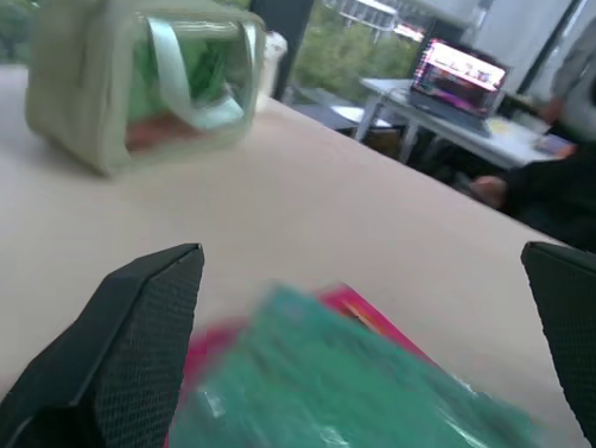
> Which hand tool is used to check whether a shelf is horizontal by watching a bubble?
A spirit level
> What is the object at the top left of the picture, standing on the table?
It is a pale green bag or pouch with a see-through front panel and a light-coloured strap.
> How far is the point near x=356, y=412 from where the picture was taken? No need to be exact. Use a full sentence.
The camera depth at the point near x=356, y=412 is 21 cm.
> Calculate the distance from the spot at x=363, y=147 to the point near x=356, y=412. No need to be exact. Use a full sentence.
The spot at x=363, y=147 and the point near x=356, y=412 are 59 cm apart.
> What's the range from the camera to the spot at x=363, y=147? No need to be exact. Use a full sentence.
The range from the camera to the spot at x=363, y=147 is 76 cm.
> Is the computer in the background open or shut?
Open, with its screen on
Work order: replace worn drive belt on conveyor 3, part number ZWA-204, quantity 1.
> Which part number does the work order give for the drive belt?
ZWA-204
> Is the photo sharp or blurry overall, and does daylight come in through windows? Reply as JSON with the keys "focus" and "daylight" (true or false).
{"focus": "blurry", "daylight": true}
